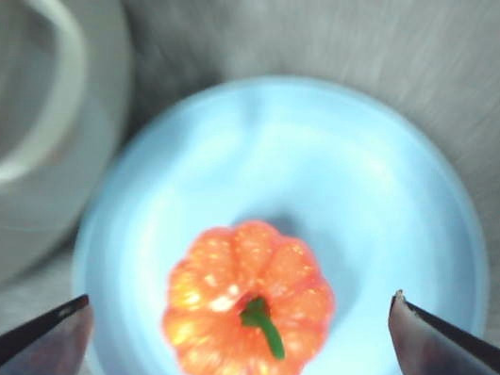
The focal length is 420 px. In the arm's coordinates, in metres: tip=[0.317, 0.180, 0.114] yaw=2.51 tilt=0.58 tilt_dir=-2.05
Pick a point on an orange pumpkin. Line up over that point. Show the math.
Orange pumpkin: at (248, 315)
Spot straight below the gripper: (250, 308)
Error right in the picture ~ -0.002 m
Error up in the picture ~ -0.003 m
Picture right, in the arm's axes = (cos(yaw), sin(yaw)) = (cos(2.51), sin(2.51)) = (-0.807, 0.590)
Picture up, in the arm's axes = (-sin(yaw), cos(yaw)) = (-0.590, -0.807)
Move = error right * picture right + error up * picture up = -0.002 * (-0.807, 0.590) + (-0.003) * (-0.590, -0.807) = (0.003, 0.001) m
New position = tip + move = (0.317, 0.180) + (0.003, 0.001) = (0.320, 0.181) m
Distance to move = sqrt(0.003**2 + 0.001**2) = 0.003 m
Lined up already (within 0.02 m)? 0.003 < 0.02, so yes
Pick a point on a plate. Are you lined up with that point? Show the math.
Plate: at (305, 155)
Spot straight below the gripper: (250, 308)
Error right in the picture ~ 0.025 m
Error up in the picture ~ 0.083 m
Picture right, in the arm's axes = (cos(yaw), sin(yaw)) = (cos(2.51), sin(2.51)) = (-0.807, 0.590)
Picture up, in the arm's axes = (-sin(yaw), cos(yaw)) = (-0.590, -0.807)
Move = error right * picture right + error up * picture up = 0.025 * (-0.807, 0.590) + 0.083 * (-0.590, -0.807) = (-0.069, -0.052) m
New position = tip + move = (0.317, 0.180) + (-0.069, -0.052) = (0.248, 0.128) m
Distance to move = sqrt((-0.069)**2 + (-0.052)**2) = 0.086 m
Lined up (within 0.02 m)? 0.086 >= 0.02, so no
